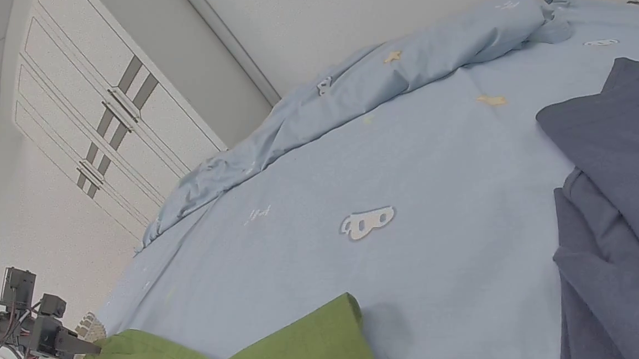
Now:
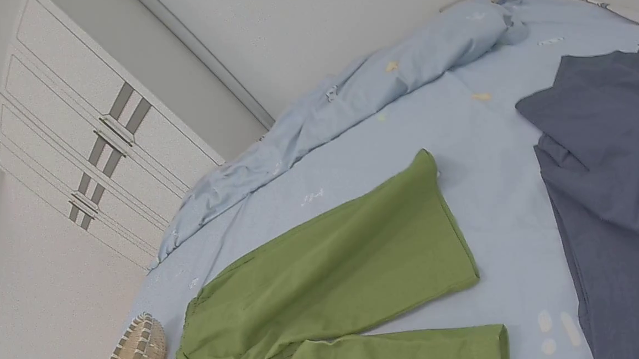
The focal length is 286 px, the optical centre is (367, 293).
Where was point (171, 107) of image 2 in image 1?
[176, 85]
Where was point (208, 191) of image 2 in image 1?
[191, 182]
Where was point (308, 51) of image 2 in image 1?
[331, 41]
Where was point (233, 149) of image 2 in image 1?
[236, 133]
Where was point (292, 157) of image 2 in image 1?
[266, 158]
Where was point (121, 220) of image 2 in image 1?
[124, 193]
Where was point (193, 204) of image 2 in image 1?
[177, 192]
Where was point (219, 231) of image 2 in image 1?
[186, 230]
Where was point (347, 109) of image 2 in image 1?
[333, 106]
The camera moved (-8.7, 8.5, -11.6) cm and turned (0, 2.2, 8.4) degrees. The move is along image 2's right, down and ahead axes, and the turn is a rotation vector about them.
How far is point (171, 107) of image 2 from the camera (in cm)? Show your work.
Same point in image 1: (176, 85)
Lens distortion: too large to triangulate
Estimated depth ≈ 102.9 cm
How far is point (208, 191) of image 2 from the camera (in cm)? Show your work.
Same point in image 1: (191, 182)
Lens distortion: too large to triangulate
Estimated depth ≈ 89.5 cm
